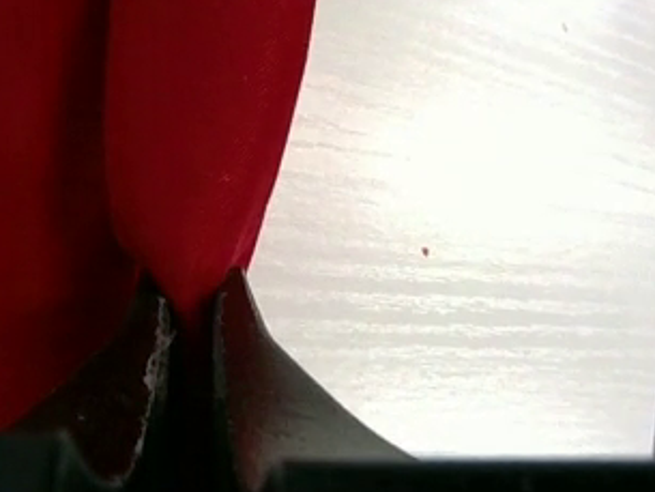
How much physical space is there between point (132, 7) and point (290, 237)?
5.7 cm

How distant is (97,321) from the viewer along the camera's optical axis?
14.7 centimetres

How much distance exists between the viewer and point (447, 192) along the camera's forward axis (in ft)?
0.65

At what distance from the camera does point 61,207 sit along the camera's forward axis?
0.465 feet

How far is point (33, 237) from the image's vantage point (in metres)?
0.14

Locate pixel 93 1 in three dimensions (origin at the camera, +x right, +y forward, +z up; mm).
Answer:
(-42, 143, 44)

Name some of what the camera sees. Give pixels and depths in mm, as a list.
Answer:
- napkin (207, 50): 147 mm

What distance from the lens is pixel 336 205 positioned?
0.592 feet

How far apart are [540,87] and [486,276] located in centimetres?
4.9

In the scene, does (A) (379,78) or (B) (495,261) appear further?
(B) (495,261)

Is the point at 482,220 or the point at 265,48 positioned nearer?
the point at 265,48

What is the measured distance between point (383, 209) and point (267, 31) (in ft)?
0.17

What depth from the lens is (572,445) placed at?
0.23 m

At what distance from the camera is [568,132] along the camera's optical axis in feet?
0.73

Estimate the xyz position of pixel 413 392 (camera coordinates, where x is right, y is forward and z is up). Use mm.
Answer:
(18, 197, -32)

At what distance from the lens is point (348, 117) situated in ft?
0.59

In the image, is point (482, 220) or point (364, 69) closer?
point (364, 69)
